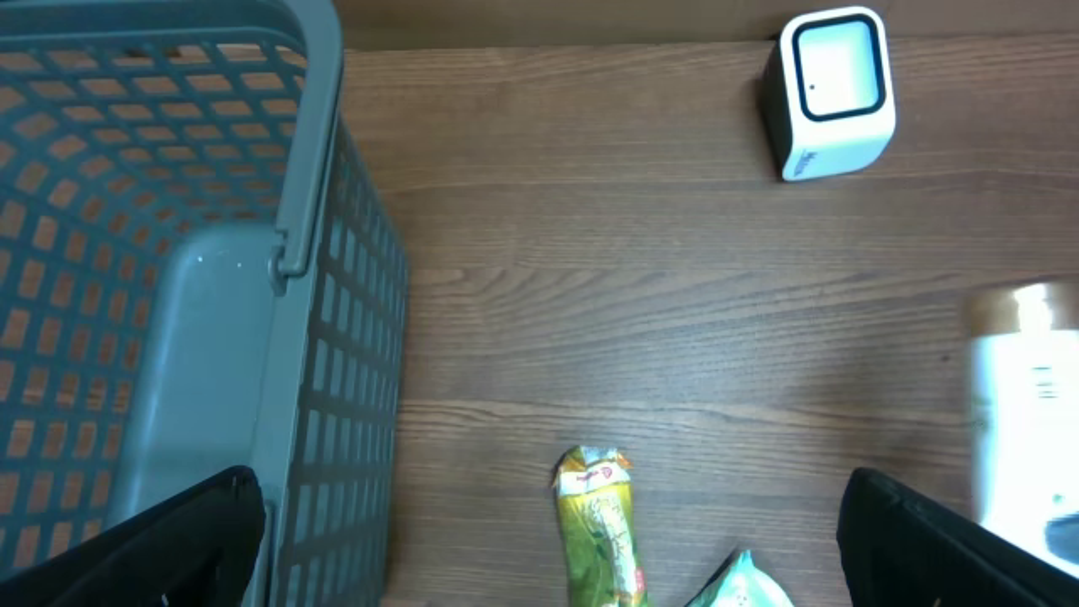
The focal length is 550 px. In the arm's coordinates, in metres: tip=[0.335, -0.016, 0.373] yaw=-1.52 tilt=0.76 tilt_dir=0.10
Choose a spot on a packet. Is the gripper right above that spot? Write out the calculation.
Packet: at (590, 474)
Spot straight below the gripper: (563, 481)
Error right in the picture ~ 0.021 m
Error up in the picture ~ 0.005 m
Picture right, in the arm's axes = (cos(yaw), sin(yaw)) = (cos(-1.52), sin(-1.52)) = (0.051, -0.999)
Picture up, in the arm's axes = (-sin(yaw), cos(yaw)) = (0.999, 0.051)
Move = error right * picture right + error up * picture up = 0.021 * (0.051, -0.999) + 0.005 * (0.999, 0.051) = (0.006, -0.021) m
New position = tip + move = (0.335, -0.016) + (0.006, -0.021) = (0.341, -0.037) m
Distance to move = sqrt(0.006**2 + (-0.021)**2) = 0.022 m
Lined up (within 0.02 m)? 0.022 >= 0.02, so no
